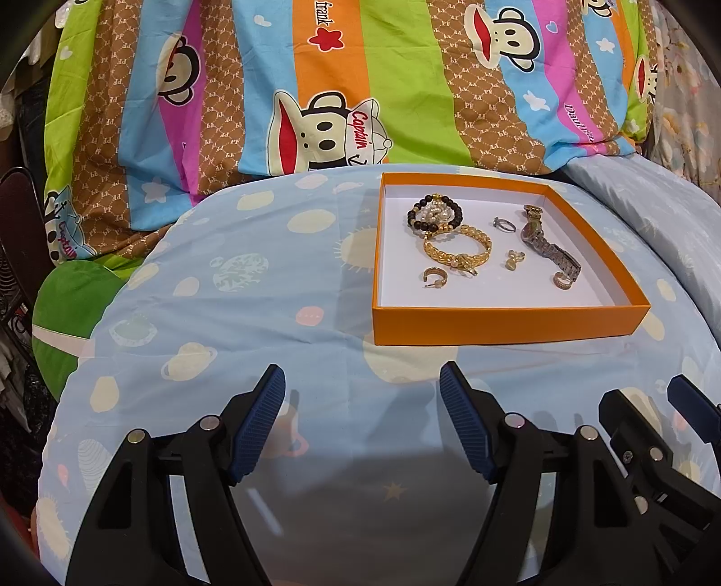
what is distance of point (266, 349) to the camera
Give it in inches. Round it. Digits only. 6
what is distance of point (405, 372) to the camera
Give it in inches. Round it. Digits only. 6
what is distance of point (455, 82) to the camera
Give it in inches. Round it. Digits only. 15
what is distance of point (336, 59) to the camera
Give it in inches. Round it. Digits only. 15
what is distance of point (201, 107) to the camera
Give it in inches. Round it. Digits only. 17
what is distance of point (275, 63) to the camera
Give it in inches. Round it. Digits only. 14
